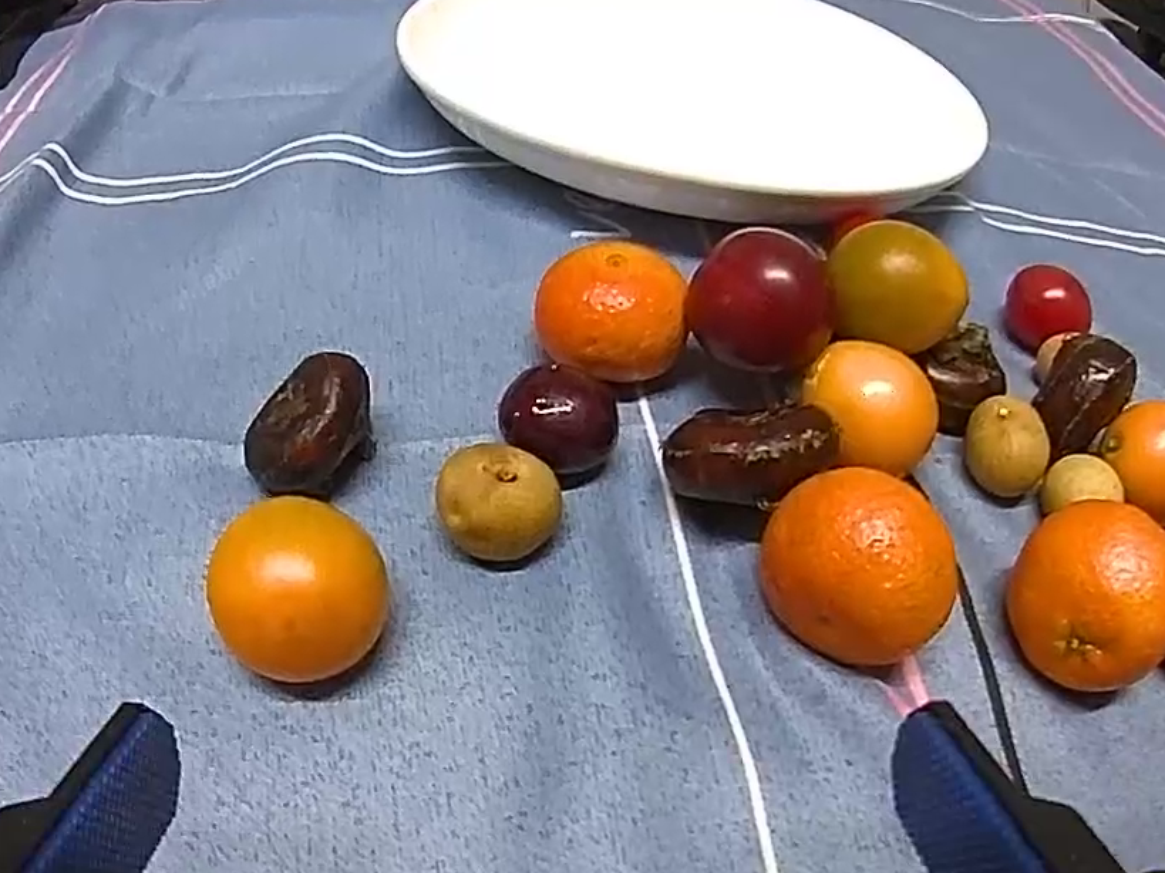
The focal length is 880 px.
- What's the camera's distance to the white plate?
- 36.9 cm
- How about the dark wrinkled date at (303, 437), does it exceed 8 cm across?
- nope
